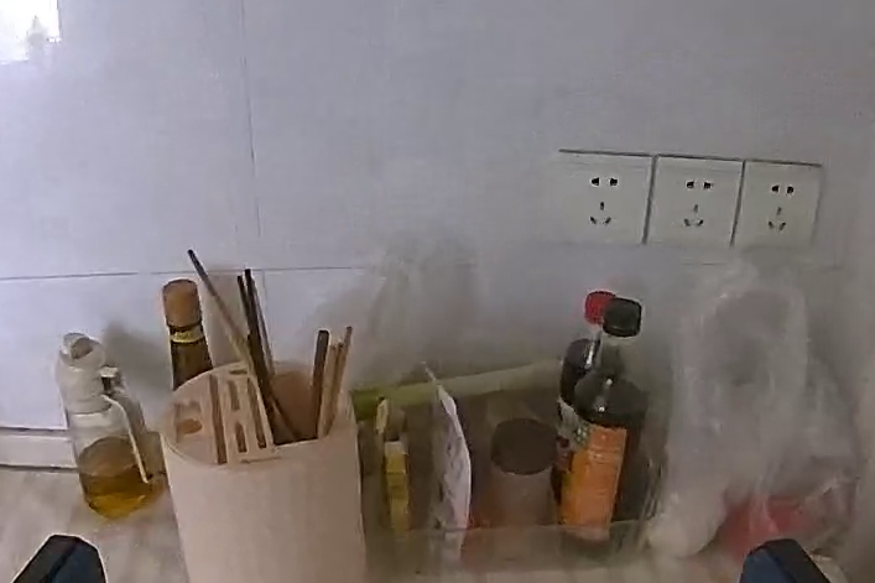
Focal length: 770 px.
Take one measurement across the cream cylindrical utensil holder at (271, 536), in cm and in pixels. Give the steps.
Real size ≈ 13.8 cm
Opposite edges: (178, 521), (360, 503)
Apparent size = √((360 − 178)² + (521 − 503)²) = 183 px
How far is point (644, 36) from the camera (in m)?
0.589
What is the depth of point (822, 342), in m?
0.721
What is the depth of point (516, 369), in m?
0.722
